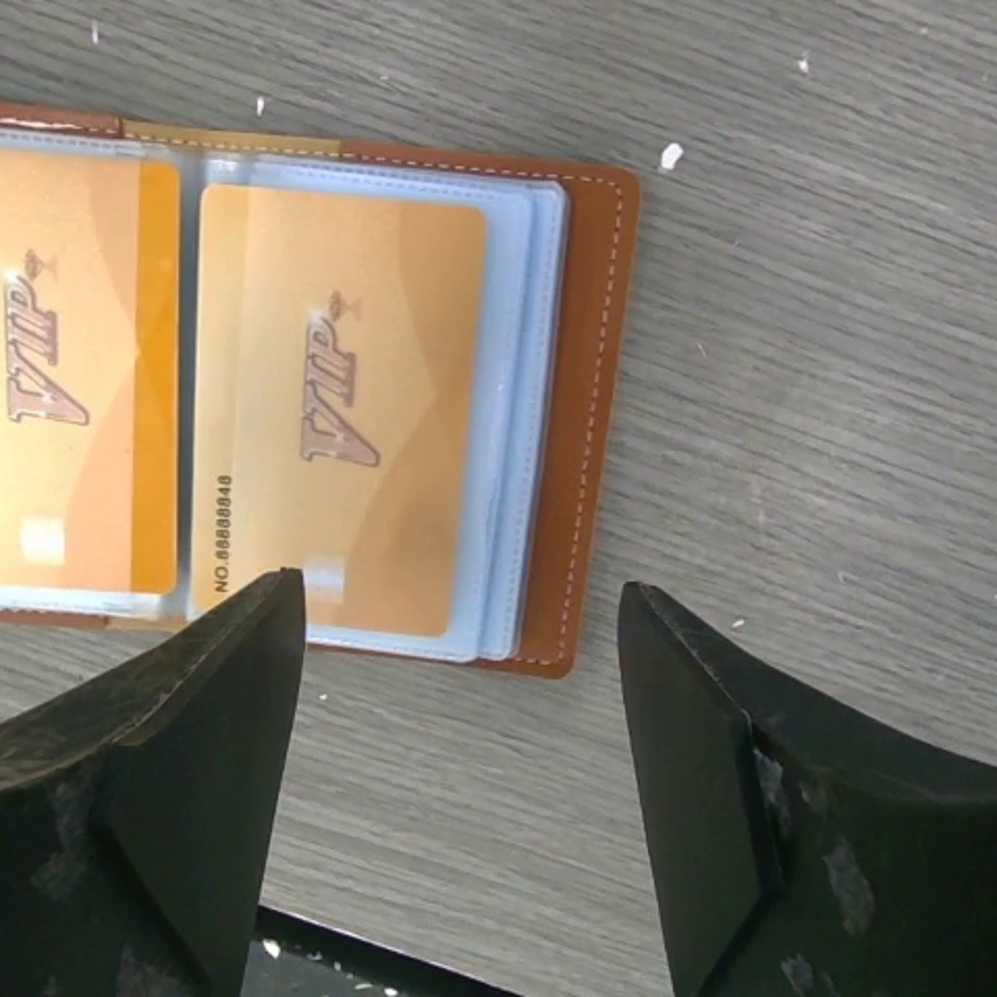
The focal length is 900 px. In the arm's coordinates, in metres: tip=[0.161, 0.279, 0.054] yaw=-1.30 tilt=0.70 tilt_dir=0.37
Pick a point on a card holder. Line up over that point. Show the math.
Card holder: pixel (424, 590)
Spot straight below the gripper: (468, 555)
Gap right in the picture ~ -0.008 m
Gap up in the picture ~ -0.008 m
Picture right, in the arm's axes = (cos(yaw), sin(yaw)) = (cos(-1.30), sin(-1.30)) = (0.267, -0.964)
Picture up, in the arm's axes = (-sin(yaw), cos(yaw)) = (0.964, 0.267)
Move = gap right * picture right + gap up * picture up = -0.008 * (0.267, -0.964) + (-0.008) * (0.964, 0.267) = (-0.010, 0.006) m
New position = tip + move = (0.161, 0.279) + (-0.010, 0.006) = (0.151, 0.285) m
Length of the move = sqrt((-0.010)**2 + 0.006**2) = 0.012 m
Lined up before moving (within 0.02 m)? 0.012 < 0.02, so yes
